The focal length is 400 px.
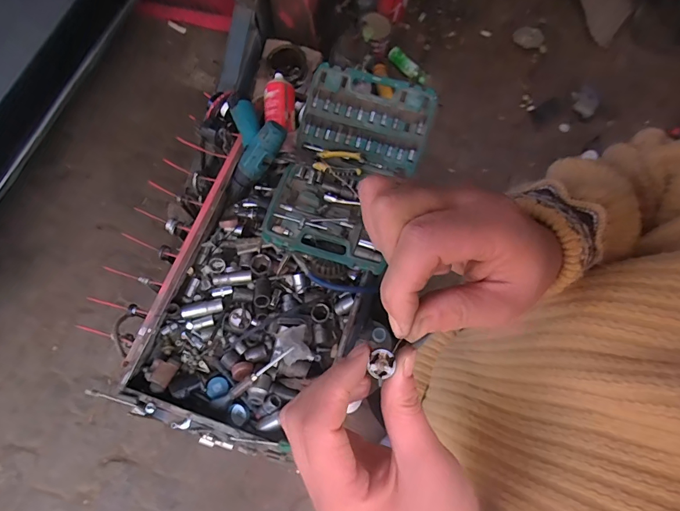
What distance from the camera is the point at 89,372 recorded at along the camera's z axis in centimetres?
134.0

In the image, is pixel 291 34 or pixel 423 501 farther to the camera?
pixel 291 34

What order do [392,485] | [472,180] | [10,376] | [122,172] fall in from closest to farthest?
[392,485] < [10,376] < [122,172] < [472,180]

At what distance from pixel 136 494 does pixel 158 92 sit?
4.568 feet

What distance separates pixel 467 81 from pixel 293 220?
1.428 m

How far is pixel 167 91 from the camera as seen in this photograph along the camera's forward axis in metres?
1.535

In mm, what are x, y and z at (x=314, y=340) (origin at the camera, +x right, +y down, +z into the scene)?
(-48, 160, 749)

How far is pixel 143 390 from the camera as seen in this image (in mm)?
683

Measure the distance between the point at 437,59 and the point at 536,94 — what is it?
48.5 centimetres

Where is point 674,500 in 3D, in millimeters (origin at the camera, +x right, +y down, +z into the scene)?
(148, 108, 176)

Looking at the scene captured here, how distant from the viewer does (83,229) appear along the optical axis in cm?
149.8

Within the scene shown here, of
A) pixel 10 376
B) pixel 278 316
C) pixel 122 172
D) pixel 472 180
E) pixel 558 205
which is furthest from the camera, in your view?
pixel 472 180

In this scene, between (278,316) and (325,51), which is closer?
(278,316)

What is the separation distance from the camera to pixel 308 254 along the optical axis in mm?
741

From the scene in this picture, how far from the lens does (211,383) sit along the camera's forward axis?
28.22 inches

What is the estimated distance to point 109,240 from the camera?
1.432 meters

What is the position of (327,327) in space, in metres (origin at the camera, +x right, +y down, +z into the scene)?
(-0.024, 0.138, 0.760)

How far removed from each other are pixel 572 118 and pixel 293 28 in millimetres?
1284

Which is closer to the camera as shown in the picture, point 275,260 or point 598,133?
point 275,260

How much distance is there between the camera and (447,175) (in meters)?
1.640

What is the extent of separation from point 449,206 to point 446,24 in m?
1.903

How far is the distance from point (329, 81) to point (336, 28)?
3.288ft

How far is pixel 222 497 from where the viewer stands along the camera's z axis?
49.89 inches
